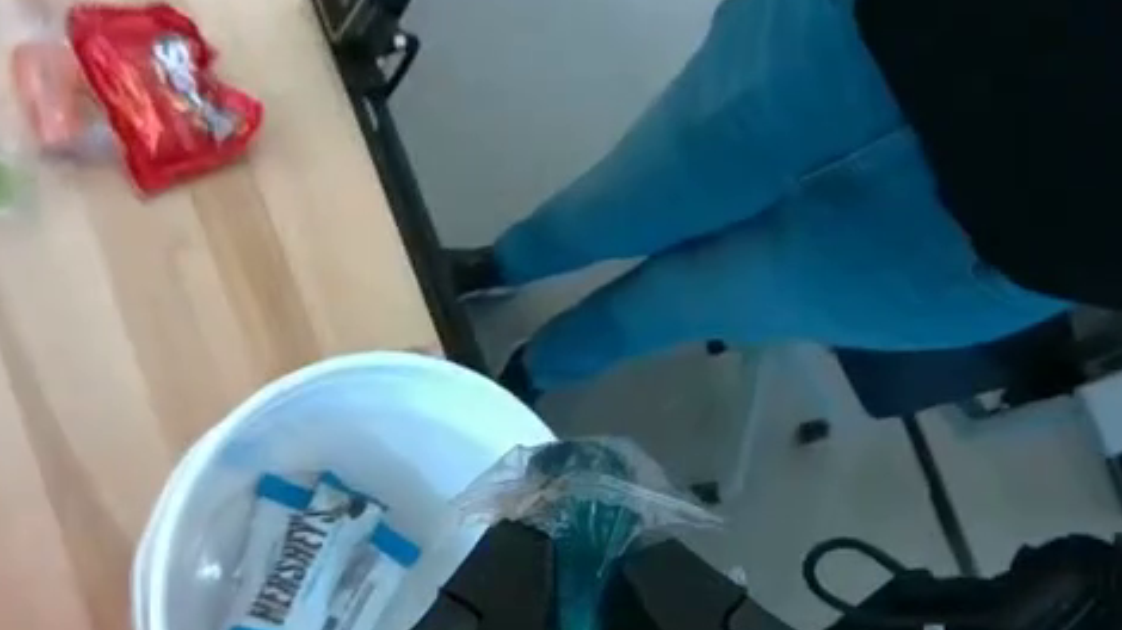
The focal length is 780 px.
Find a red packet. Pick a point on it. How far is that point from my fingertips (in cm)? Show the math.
Where the fingertips would meet: at (572, 531), depth ≈ 11.0 cm
Red packet: at (185, 118), depth ≈ 34.2 cm
Forward = object depth - fingertip depth = 34.2 - 11.0 = 23.2 cm
Right of the fingertips ≈ -15.1 cm
Down from the fingertips ≈ -14.3 cm
Straight-line distance = √(forward² + right² + down²) = √(23.2² + (-15.1)² + (-14.3)²) = 31.2 cm
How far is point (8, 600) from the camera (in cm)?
28.0
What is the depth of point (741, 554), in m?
1.59
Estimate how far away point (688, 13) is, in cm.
201.4
